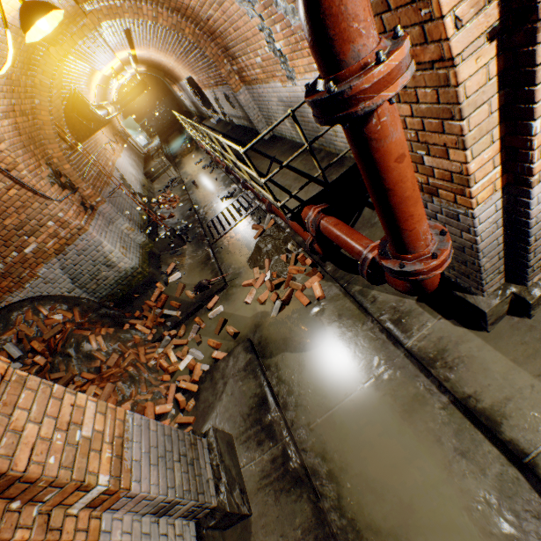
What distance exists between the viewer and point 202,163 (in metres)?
13.5

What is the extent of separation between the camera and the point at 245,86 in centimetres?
650

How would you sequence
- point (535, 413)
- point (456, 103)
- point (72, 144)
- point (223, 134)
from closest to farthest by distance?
point (456, 103) < point (535, 413) < point (72, 144) < point (223, 134)

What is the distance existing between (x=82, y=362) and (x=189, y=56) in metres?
8.91

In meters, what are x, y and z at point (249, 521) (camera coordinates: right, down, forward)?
(-0.21, 2.52, 2.83)

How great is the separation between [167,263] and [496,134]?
277 inches

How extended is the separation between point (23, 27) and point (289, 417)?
4.88 metres

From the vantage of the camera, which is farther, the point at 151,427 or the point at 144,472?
the point at 151,427

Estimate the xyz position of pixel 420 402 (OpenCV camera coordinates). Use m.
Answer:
(1.52, 1.34, 2.85)

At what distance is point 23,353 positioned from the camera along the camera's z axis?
5536 millimetres

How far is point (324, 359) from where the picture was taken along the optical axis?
12.2 ft

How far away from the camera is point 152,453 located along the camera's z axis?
8.21ft

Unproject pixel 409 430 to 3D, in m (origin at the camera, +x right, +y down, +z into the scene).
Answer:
(1.37, 1.57, 2.75)

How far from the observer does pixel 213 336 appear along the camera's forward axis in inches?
205

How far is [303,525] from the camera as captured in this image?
8.63 ft

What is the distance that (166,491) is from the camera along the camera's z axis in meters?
2.36

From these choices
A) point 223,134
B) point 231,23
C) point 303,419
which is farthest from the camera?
point 223,134

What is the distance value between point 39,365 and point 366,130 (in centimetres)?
644

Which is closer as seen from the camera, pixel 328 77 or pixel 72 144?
pixel 328 77

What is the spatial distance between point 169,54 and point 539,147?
12013 millimetres

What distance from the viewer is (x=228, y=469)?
3.02m

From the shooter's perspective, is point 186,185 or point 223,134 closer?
point 223,134

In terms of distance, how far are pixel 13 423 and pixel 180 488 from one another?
145 cm
